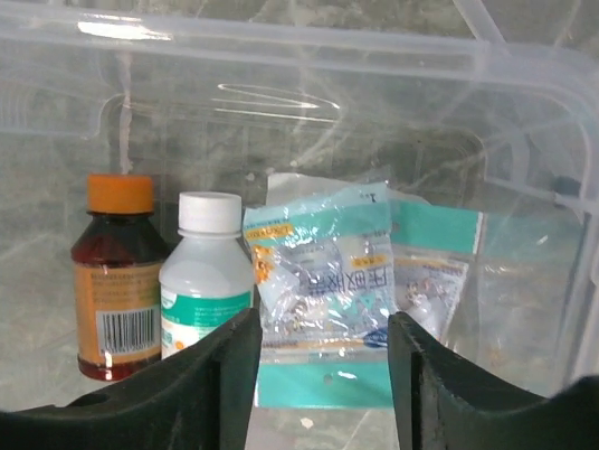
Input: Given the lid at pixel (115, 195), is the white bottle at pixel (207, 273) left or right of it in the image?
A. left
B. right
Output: B.
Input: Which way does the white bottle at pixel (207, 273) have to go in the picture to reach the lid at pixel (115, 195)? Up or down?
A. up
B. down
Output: A.
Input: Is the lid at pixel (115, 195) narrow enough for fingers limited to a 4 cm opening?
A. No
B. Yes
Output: B.
